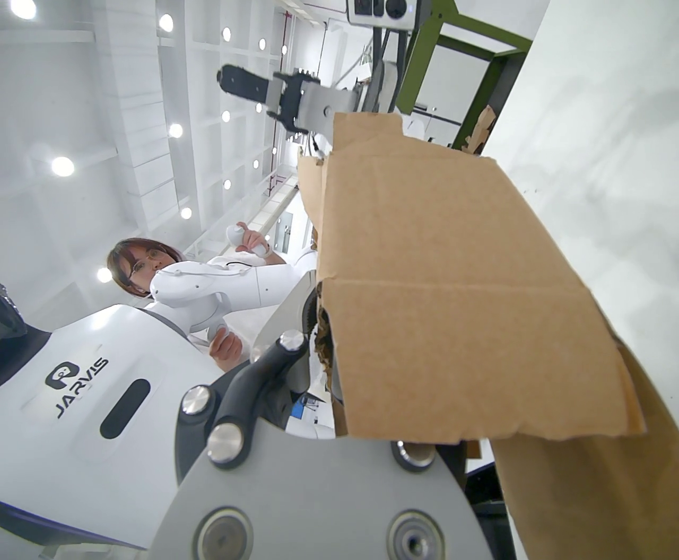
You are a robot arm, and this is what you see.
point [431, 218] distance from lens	8 centimetres
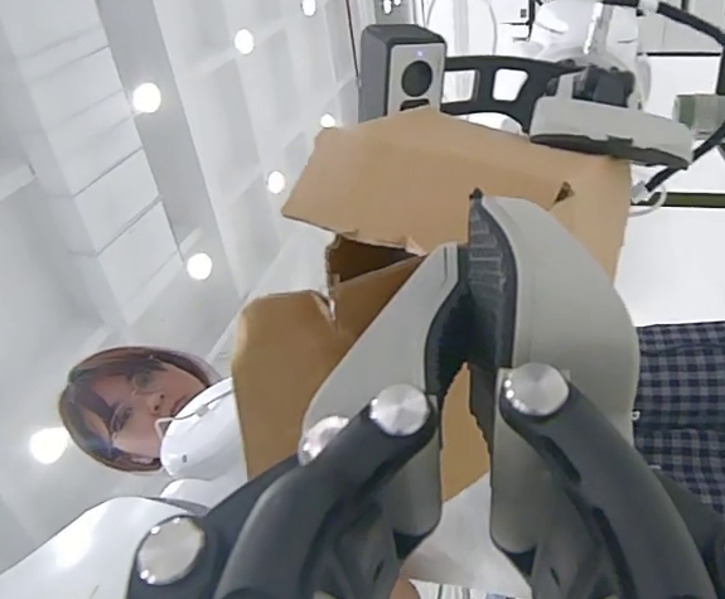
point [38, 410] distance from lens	462 centimetres
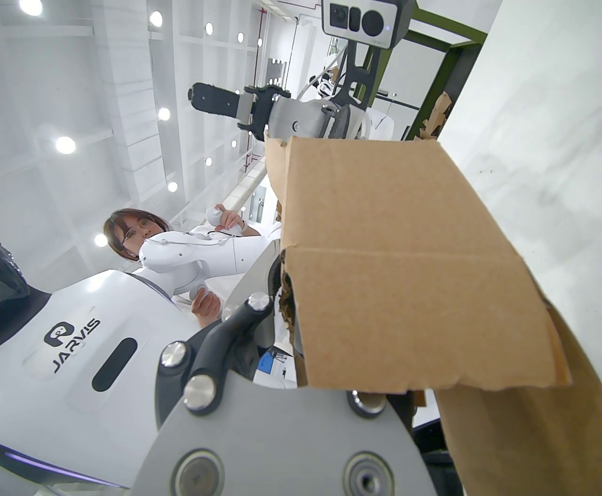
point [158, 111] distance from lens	431 centimetres
